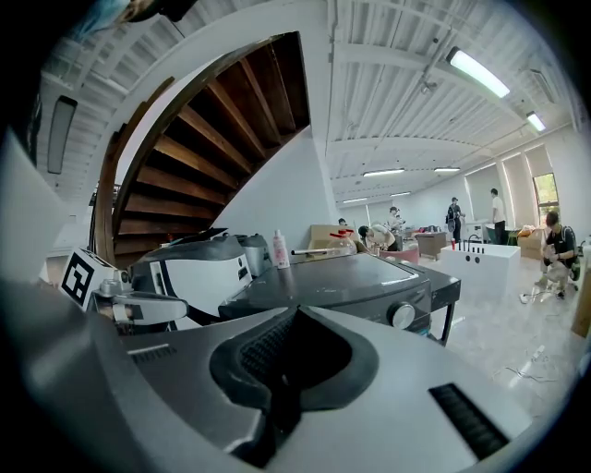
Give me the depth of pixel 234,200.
About 177.3 cm from the camera.
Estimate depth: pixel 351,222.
About 509.7 cm from the camera.
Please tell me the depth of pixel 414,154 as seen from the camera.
It's 263.8 cm away.
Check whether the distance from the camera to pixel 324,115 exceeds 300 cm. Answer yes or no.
No.
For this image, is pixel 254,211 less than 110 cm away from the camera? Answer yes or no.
No.
